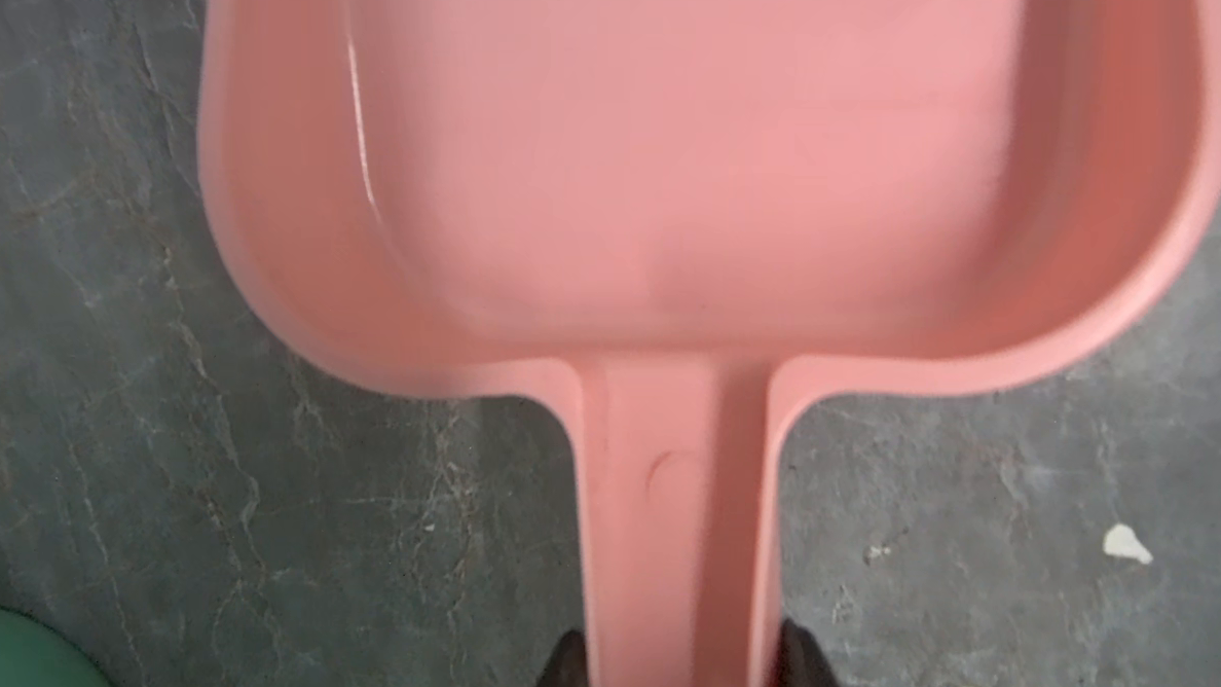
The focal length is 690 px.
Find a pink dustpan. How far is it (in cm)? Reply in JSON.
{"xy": [712, 108], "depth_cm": 12.5}
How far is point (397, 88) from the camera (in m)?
0.13
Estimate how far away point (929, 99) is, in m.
0.12
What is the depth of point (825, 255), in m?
0.12
